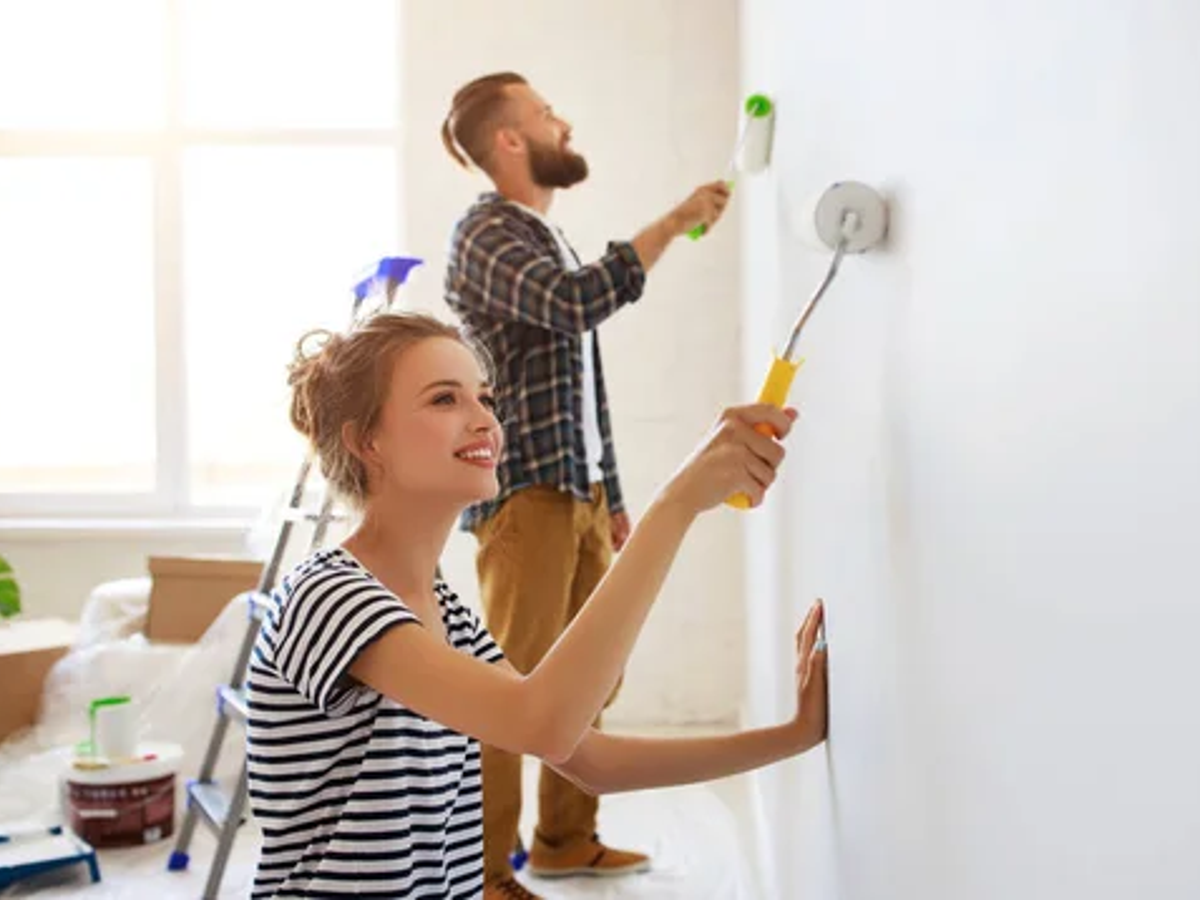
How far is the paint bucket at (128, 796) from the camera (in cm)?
314.3
